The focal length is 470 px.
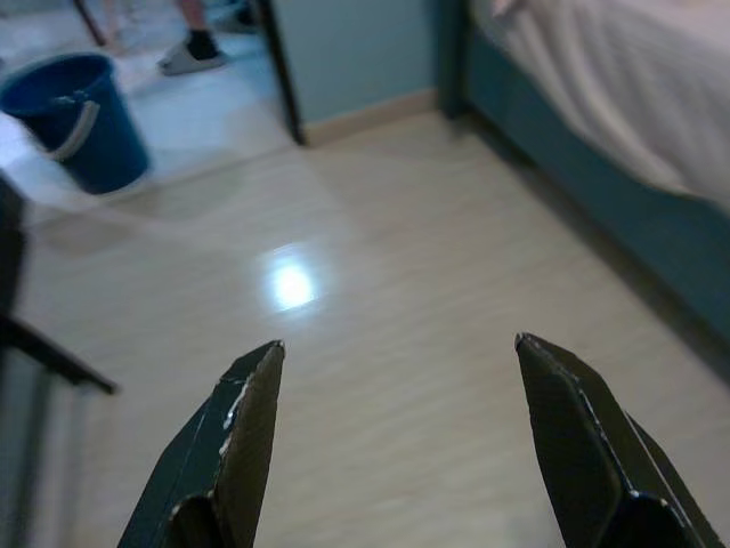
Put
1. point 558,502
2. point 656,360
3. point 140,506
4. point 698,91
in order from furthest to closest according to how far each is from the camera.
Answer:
point 656,360, point 698,91, point 558,502, point 140,506

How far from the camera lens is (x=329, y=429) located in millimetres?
845

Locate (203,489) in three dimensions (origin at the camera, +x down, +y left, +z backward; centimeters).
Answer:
(3.1, 2.4, -6.7)

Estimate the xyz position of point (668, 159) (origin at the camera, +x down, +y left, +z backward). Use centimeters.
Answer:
(-17.8, -46.3, -71.4)

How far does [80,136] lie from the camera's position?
1190 millimetres

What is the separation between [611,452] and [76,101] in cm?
137.3

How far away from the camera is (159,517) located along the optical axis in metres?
0.063

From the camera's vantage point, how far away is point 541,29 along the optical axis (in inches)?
34.37

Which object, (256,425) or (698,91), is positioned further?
(698,91)

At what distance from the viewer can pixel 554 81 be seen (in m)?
0.873

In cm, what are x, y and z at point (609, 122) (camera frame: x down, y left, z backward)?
(-25.9, -41.1, -78.9)

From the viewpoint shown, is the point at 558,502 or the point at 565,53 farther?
the point at 565,53

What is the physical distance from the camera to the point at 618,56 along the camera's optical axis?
2.468 feet

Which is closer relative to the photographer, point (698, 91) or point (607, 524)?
point (607, 524)

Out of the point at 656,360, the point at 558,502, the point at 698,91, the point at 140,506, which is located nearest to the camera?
the point at 140,506

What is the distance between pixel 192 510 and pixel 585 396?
67 millimetres

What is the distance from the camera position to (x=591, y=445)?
0.251 feet

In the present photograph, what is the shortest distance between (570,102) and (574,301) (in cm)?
38.1

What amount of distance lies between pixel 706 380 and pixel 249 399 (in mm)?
959

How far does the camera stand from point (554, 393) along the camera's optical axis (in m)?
0.092

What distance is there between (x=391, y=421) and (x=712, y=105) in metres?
0.685

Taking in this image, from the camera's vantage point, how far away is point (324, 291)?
103.6 cm

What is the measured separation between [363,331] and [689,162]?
62.3cm
